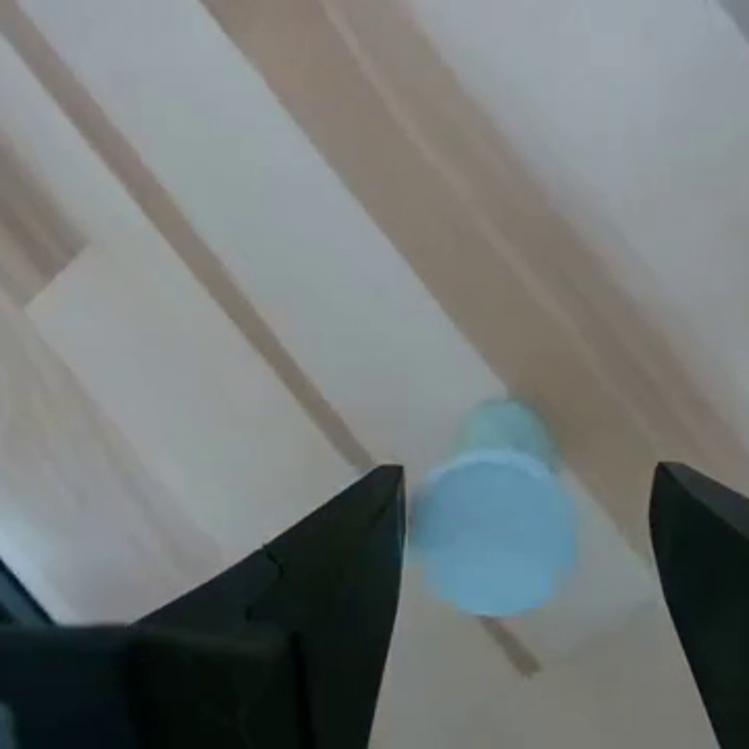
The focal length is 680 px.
the small bottle at (492,535) lateral offset from the jaws	0.7 centimetres left.
the small bottle at (492,535) distance to camera	10.8 centimetres.
the small bottle at (492,535) vertical alignment error from the tool axis, hand camera	0.6 centimetres down.
